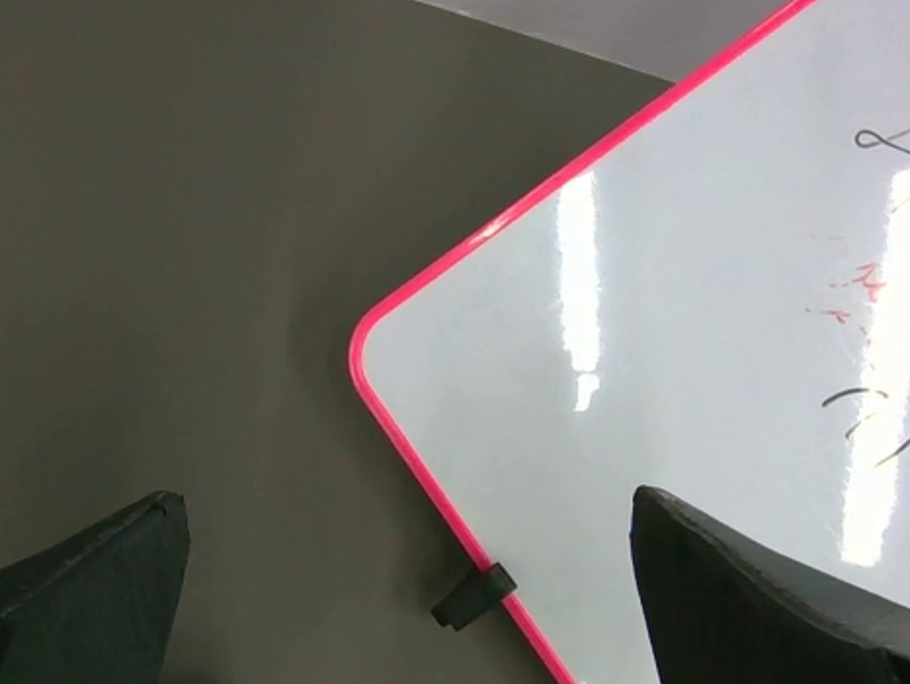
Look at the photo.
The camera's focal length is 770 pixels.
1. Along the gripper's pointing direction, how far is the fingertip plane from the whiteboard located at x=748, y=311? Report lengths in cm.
13.7 cm.
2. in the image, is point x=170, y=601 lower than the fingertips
Yes.
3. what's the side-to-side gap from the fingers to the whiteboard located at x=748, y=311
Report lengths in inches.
Right 5.2 in.
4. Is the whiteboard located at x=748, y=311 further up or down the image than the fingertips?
Up.
